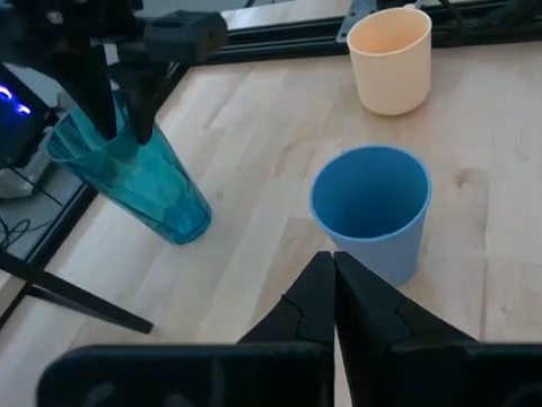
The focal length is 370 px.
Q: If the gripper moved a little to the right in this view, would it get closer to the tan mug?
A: yes
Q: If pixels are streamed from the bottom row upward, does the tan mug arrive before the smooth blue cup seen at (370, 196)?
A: no
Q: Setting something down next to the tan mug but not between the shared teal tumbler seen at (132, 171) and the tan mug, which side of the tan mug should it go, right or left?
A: right
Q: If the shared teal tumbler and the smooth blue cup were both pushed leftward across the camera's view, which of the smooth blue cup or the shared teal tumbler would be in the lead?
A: the shared teal tumbler
